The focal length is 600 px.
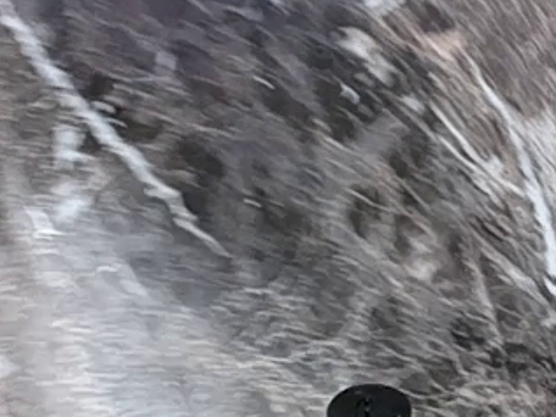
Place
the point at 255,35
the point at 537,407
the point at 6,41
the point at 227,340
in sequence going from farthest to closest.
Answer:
the point at 6,41 > the point at 255,35 > the point at 227,340 > the point at 537,407

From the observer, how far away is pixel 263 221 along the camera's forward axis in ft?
0.727

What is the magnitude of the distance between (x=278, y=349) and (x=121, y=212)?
8.2 centimetres

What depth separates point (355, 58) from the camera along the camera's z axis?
232 millimetres

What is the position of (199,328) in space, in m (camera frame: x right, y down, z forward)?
(-0.029, 0.044, 0.216)

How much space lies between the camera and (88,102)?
252 mm

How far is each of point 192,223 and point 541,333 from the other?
133mm

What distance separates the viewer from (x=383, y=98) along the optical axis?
225 millimetres

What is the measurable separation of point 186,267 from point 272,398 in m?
0.057

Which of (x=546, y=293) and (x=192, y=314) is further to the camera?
(x=192, y=314)

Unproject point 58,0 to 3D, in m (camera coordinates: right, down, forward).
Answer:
(-0.111, -0.099, 0.273)

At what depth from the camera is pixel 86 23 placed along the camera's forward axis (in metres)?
0.265

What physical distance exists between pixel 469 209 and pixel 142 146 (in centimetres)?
13.0

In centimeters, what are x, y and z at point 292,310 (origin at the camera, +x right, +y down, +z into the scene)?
(0.5, 3.6, 21.0)

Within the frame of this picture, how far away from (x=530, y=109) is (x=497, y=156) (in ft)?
0.079

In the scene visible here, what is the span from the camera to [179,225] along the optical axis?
0.748 ft

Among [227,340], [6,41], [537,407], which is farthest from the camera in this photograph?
[6,41]

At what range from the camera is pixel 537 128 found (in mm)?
209

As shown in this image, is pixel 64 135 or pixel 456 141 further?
pixel 64 135

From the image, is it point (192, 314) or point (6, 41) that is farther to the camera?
point (6, 41)

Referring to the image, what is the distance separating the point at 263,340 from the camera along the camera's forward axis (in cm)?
21.0

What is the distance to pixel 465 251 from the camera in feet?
0.667

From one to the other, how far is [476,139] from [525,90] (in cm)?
2.9
